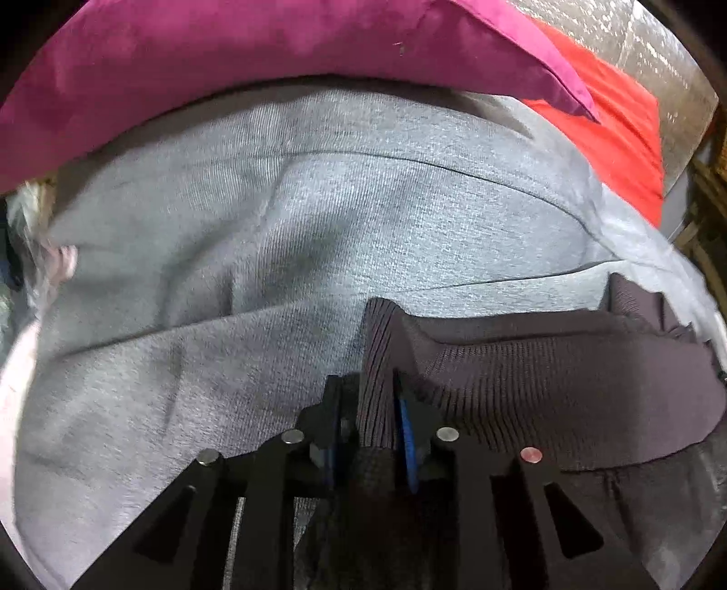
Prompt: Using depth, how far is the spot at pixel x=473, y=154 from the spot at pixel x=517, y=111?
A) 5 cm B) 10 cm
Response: B)

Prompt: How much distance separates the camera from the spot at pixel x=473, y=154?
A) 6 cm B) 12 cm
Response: B)

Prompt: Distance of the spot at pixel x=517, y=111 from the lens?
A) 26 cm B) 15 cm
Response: B)

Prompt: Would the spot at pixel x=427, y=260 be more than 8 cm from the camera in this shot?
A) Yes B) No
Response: A)

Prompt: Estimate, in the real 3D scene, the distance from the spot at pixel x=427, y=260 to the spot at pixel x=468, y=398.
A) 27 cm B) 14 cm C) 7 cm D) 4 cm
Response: C)

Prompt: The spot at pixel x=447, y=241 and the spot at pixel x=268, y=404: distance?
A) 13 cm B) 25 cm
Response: A)

